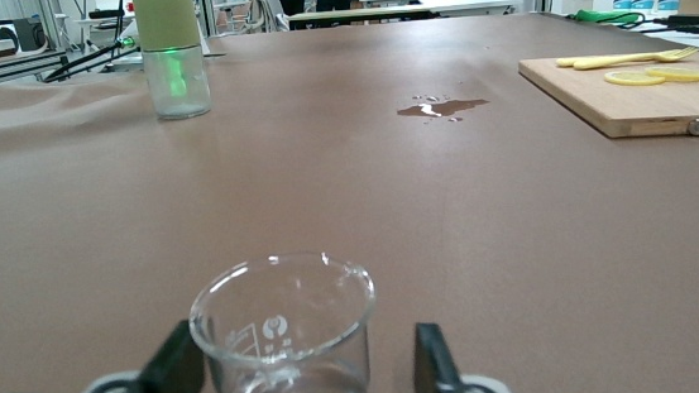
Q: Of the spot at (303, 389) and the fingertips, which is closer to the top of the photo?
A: The fingertips are nearer the top of the photo than the spot at (303, 389).
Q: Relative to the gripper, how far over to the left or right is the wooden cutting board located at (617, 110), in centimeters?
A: About 25.0 centimeters right, I think.
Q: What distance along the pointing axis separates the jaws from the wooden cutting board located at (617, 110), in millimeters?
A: It's 265 millimeters.
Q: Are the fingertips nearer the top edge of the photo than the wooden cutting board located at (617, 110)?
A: No.
